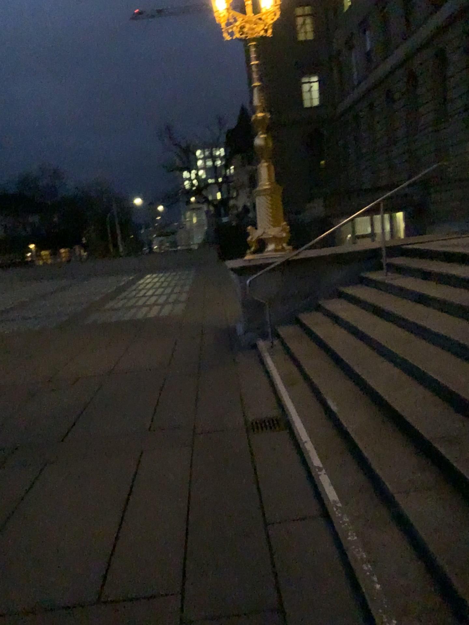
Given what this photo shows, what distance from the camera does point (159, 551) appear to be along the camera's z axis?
2672 mm

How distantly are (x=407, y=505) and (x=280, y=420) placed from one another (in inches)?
74.1

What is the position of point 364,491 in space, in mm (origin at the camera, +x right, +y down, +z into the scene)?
(707, 1002, 2820)

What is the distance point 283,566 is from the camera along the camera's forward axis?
2.47 meters

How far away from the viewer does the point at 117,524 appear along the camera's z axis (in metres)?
2.94

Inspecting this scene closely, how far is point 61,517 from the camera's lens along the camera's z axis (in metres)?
3.07

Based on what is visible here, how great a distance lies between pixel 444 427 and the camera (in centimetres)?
288

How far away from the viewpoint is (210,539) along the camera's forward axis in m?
2.74

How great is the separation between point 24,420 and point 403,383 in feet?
10.8

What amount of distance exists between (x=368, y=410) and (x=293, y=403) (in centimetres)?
92

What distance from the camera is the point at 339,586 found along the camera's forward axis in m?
2.29

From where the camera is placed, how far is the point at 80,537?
9.38 ft

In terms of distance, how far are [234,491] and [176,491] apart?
37 cm

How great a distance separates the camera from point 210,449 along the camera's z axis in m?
3.83

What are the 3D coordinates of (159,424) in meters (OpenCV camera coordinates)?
(-0.63, 1.00, 4.37)

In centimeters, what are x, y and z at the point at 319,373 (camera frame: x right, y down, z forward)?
(78, 61, 468)
